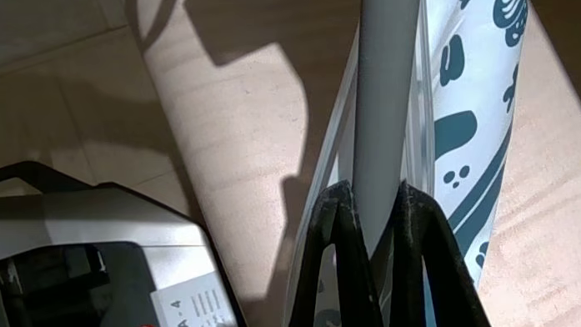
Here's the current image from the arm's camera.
Question: Work out whether the point at (37, 112) or the point at (156, 309) is the more distant one.
Answer: point at (37, 112)

Question: I need to know which is nearer the camera, the point at (32, 35) or the point at (545, 46).
Answer: point at (545, 46)

Question: Report the point-to-point distance between the point at (545, 46) and the point at (156, 309). Use cm.
Answer: 60.7

Question: is the camera less than 53 centimeters away from the point at (555, 249)
Answer: yes

Question: Is it more than 40 centimeters from the camera to the point at (182, 71)?
Answer: no

Question: Give the depth of the point at (179, 49) relative to the camera. Use cm.
Answer: 29.7

